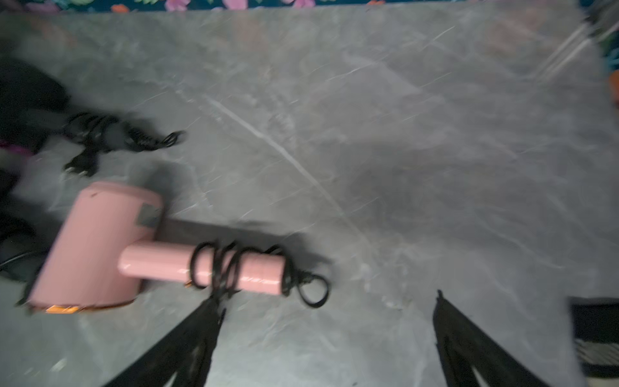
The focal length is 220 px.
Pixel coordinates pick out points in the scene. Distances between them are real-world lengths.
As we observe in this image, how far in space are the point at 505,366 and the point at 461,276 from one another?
0.193m

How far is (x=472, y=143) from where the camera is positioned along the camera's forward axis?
266 mm

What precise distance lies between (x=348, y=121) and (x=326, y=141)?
0.040m

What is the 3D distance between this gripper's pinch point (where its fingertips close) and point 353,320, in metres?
0.154

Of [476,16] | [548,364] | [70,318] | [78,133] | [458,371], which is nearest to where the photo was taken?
[458,371]

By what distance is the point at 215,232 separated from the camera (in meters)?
0.269

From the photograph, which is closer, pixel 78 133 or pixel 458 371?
pixel 458 371

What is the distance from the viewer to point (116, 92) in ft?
1.181

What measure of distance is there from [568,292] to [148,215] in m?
0.443

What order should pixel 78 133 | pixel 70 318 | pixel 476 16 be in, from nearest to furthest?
pixel 70 318 → pixel 78 133 → pixel 476 16

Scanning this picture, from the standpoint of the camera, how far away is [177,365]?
0.071m

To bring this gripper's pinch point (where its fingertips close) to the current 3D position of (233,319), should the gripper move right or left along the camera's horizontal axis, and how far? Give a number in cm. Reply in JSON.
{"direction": "left", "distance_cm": 9.5}

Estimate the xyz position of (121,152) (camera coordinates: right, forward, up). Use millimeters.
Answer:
(-294, 321, 49)

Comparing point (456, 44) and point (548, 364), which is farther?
point (456, 44)

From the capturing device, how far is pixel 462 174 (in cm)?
25.6

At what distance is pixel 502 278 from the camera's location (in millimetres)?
220

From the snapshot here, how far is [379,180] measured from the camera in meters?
0.266

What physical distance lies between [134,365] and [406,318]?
224mm

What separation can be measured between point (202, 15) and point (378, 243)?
1.560ft

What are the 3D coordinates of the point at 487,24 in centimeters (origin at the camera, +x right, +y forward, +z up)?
(24.6, 31.7, 22.3)

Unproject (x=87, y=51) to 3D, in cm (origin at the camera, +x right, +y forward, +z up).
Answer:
(-43.1, 40.1, 23.5)

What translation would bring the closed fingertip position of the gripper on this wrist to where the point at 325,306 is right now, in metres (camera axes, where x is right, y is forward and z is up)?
(0.006, 0.136, -0.067)

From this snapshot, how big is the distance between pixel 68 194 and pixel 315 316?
38.2cm

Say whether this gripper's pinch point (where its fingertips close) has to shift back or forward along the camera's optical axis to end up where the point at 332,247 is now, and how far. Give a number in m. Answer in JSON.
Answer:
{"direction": "forward", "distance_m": 0.153}

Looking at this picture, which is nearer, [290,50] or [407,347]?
[407,347]

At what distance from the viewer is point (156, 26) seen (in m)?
0.401

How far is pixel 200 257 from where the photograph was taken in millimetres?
215
